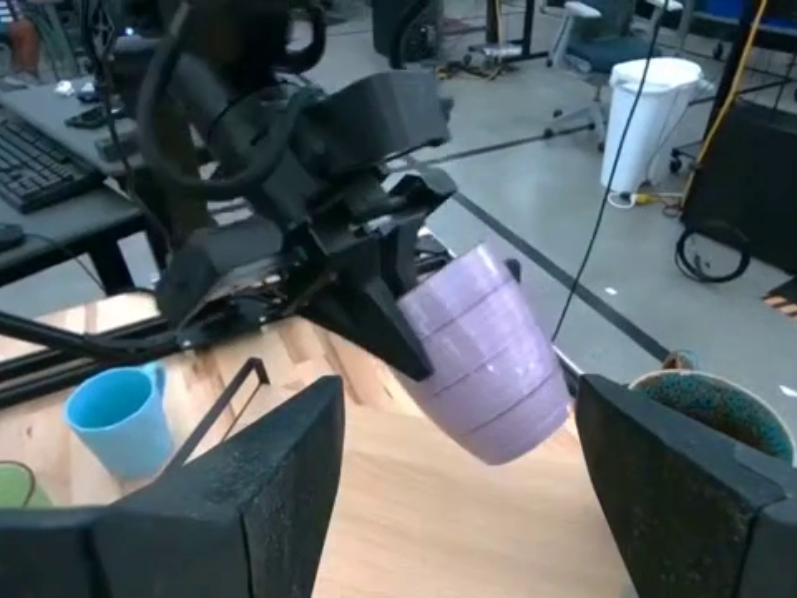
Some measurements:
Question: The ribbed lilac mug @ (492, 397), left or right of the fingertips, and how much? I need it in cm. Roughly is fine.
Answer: 3 cm to the right

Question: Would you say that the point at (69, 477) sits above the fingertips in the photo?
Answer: no

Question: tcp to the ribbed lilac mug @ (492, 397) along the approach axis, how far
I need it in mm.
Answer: 143 mm

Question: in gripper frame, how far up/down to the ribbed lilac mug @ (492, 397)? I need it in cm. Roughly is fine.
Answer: 9 cm down

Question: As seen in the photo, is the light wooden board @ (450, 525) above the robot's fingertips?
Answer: no

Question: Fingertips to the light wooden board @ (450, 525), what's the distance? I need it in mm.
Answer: 326 mm

